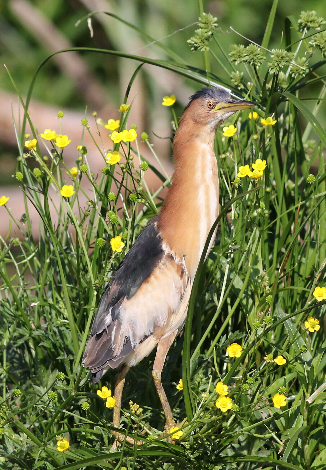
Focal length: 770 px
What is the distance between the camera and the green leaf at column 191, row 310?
599 millimetres, roughly.

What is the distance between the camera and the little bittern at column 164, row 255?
710 millimetres, roughly.

